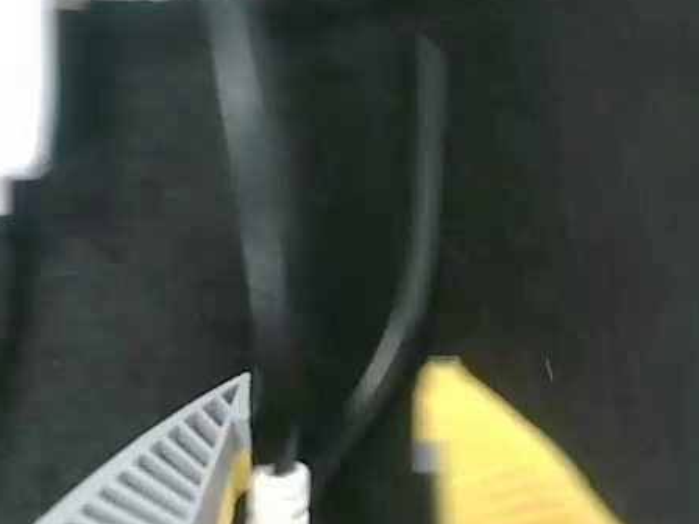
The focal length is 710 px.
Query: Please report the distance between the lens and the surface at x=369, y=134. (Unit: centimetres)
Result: 17cm
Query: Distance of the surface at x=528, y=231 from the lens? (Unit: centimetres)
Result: 18cm
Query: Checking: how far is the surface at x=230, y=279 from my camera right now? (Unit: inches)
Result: 6in
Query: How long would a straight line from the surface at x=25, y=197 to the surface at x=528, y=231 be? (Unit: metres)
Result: 0.12m
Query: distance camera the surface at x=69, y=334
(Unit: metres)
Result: 0.14m
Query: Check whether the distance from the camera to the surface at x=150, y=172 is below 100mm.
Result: Nope
